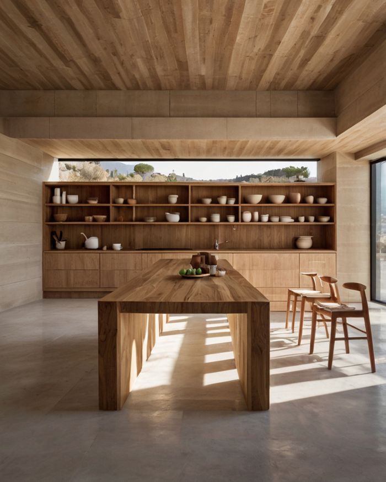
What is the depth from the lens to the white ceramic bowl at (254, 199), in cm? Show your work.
Opposite edges: (245, 198), (262, 198)
Real size across the line of sight ≈ 30.5 cm
Apparent size = 262 − 245 = 17 px
Focal length ≈ 400 px
Distance = focal length × real size / apparent size = 400 × 30.5 / 17 = 717.6 cm
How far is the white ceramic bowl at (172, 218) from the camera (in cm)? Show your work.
Opposite edges: (165, 217), (180, 217)
Real size across the line of sight ≈ 27.2 cm
Apparent size = 180 − 165 = 15 px
Distance = focal length × real size / apparent size = 400 × 27.2 / 15 = 725.3 cm
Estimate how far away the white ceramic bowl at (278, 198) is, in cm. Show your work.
Opposite edges: (268, 198), (285, 198)
Real size across the line of sight ≈ 31.1 cm
Apparent size = 285 − 268 = 17 px
Distance = focal length × real size / apparent size = 400 × 31.1 / 17 = 731.8 cm
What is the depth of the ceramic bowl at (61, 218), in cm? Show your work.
Opposite edges: (53, 217), (67, 217)
Real size across the line of sight ≈ 26.0 cm
Apparent size = 67 − 53 = 14 px
Distance = focal length × real size / apparent size = 400 × 26.0 / 14 = 742.9 cm
